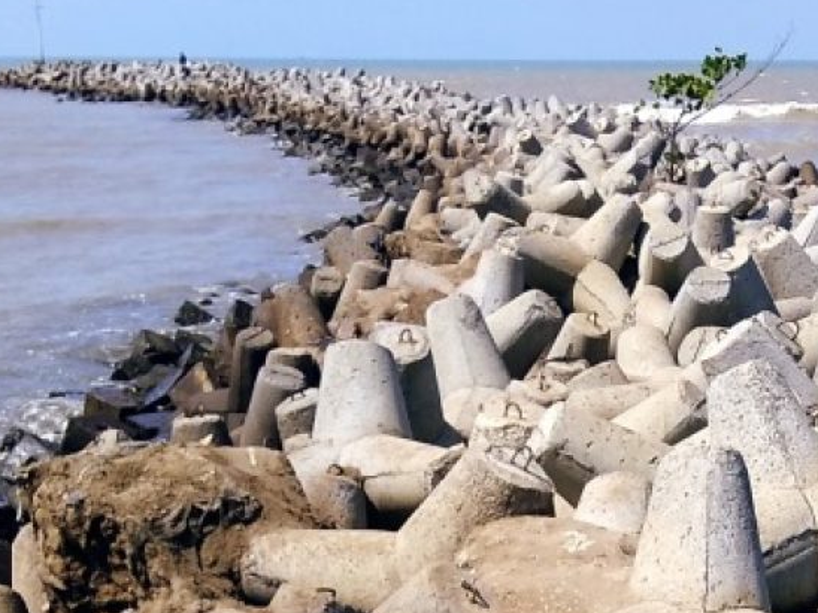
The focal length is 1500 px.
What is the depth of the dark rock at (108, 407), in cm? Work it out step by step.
Endpoints: (82, 404), (143, 404)
Physical span ≈ 34.7 cm
Apparent span = 143 - 82 = 61 px
Depth = focal length * physical span / apparent span = 1500 * 34.7 / 61 = 853.3 cm
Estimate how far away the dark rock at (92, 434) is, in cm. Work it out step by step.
Endpoints: (59, 448), (126, 433)
Physical span ≈ 33.5 cm
Apparent span = sqrt((126 - 59)^2 + (448 - 433)^2) = 69 px
Depth = focal length * physical span / apparent span = 1500 * 33.5 / 69 = 728.3 cm
